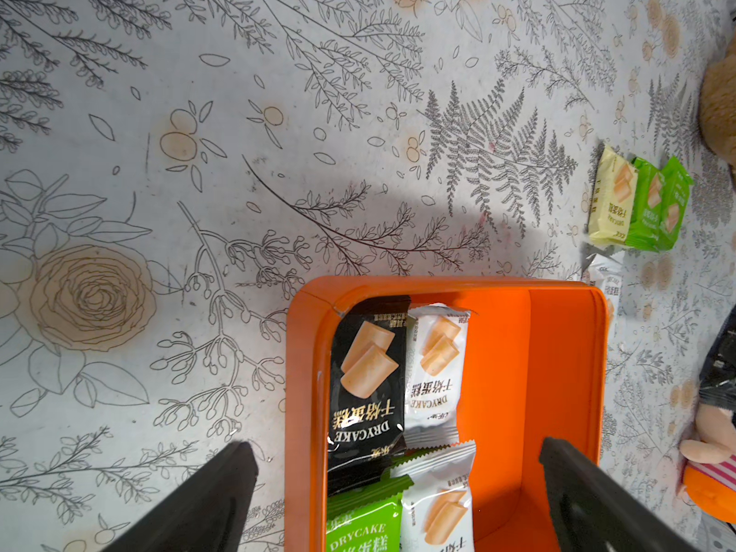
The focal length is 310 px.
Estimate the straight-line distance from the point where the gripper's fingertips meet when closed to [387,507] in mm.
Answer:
79

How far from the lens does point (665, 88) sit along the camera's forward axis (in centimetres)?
31.6

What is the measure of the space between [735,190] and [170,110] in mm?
717

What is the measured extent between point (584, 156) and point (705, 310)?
0.360 m

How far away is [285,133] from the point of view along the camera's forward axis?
0.507ft

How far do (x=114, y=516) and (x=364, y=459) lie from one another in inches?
4.15

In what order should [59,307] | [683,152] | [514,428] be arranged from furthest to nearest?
[683,152] > [514,428] > [59,307]

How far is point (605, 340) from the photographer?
187 mm

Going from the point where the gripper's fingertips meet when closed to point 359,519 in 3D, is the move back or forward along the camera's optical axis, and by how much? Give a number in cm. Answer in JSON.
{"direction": "forward", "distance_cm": 5.0}

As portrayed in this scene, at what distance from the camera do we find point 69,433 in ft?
0.422

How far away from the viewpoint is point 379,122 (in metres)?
0.175

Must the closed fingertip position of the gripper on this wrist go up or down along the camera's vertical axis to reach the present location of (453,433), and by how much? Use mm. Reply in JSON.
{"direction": "down", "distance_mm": 46}

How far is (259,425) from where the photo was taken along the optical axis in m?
0.158

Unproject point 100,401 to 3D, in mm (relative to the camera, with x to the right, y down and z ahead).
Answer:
(-107, 47, 132)

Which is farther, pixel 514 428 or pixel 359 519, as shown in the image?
pixel 514 428

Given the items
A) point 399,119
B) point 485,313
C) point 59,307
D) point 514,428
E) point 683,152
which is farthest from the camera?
point 683,152

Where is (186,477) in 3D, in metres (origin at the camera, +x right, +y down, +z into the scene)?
(-0.082, 0.085, 0.146)

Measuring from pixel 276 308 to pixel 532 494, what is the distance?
0.809 feet

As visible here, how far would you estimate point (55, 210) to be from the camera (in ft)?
0.402

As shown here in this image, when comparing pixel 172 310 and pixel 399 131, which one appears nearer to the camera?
pixel 172 310

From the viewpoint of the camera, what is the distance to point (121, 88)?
128 millimetres

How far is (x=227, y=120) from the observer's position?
144 mm

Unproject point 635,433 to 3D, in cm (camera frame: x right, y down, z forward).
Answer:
(31.1, 17.0, 33.5)

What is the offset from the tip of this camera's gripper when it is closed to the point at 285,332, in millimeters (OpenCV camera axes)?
(-48, -24, 66)

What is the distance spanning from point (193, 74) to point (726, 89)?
1.747 ft

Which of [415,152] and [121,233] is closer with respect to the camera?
[121,233]

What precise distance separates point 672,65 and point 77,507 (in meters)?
0.577
